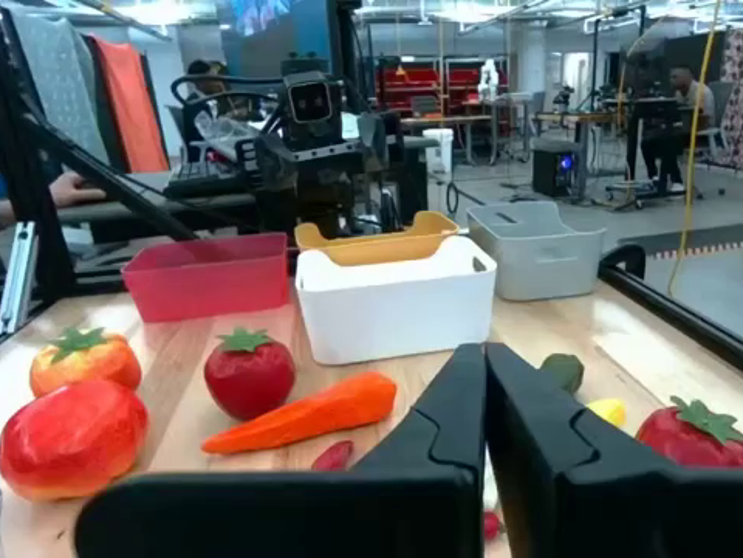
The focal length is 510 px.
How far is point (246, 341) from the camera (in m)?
0.39
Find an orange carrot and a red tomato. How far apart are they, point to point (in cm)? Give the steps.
Orange carrot: pixel (355, 403), depth ~ 38.1 cm
Red tomato: pixel (248, 365), depth ~ 37.9 cm
Gap across the image ~ 8.6 cm
Depth gap = 38.1 - 37.9 = 0.2 cm
Straight-line distance = sqrt(gap across the image**2 + depth gap**2) = sqrt(8.6**2 + 0.2**2) = 8.6 cm
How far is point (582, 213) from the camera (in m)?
4.62
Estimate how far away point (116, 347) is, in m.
0.41
